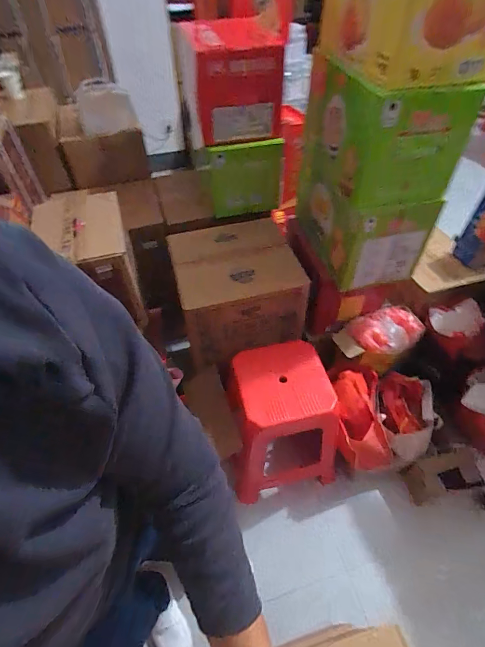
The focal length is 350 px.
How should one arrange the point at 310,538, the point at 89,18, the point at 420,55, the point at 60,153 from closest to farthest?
1. the point at 420,55
2. the point at 310,538
3. the point at 60,153
4. the point at 89,18

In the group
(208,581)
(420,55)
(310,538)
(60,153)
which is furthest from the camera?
(60,153)

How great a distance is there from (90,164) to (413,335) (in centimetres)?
142.8

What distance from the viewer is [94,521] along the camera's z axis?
9.01 inches

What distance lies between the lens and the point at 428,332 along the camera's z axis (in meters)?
1.25

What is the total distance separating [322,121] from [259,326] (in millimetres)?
611

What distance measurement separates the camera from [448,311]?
1.25 meters

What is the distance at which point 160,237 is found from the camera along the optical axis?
1.24 metres

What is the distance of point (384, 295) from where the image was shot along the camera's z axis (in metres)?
1.27

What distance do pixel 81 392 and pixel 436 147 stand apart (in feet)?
3.10

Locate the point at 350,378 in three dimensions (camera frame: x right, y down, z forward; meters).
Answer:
(0.364, 0.187, 1.190)

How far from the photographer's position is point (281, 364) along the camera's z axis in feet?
3.54

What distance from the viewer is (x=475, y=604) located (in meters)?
1.20

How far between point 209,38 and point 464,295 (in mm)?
1188

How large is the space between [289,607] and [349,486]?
0.54 metres

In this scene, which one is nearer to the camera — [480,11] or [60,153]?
[480,11]

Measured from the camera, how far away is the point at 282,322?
1171mm

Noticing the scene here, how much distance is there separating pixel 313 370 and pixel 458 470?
2.101 ft

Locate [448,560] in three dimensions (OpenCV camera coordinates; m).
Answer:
(0.792, 0.912, 1.355)

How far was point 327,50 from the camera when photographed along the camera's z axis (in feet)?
3.57

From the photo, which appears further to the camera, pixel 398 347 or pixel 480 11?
pixel 398 347

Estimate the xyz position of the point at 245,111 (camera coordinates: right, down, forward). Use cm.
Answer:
(1.0, -64.3, 108.4)

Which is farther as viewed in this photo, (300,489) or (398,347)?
(300,489)
